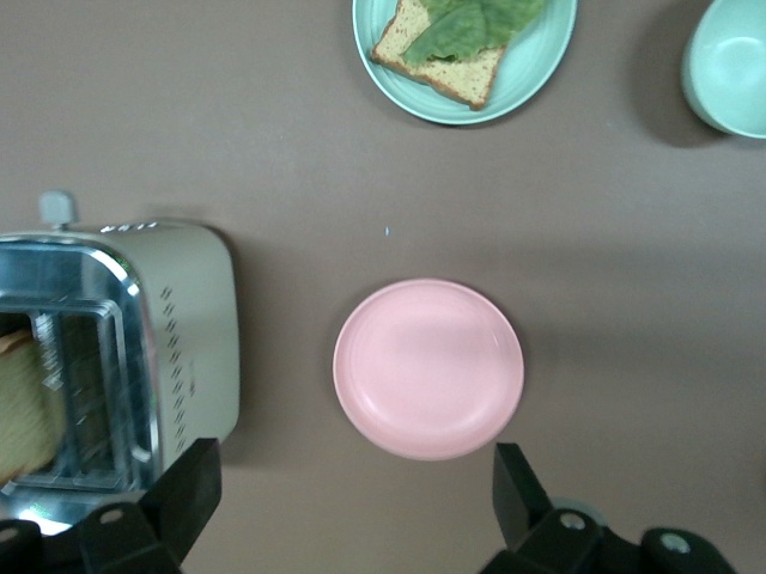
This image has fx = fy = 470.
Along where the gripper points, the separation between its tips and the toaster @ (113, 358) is 181mm.
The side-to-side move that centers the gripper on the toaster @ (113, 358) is 195mm to the left.
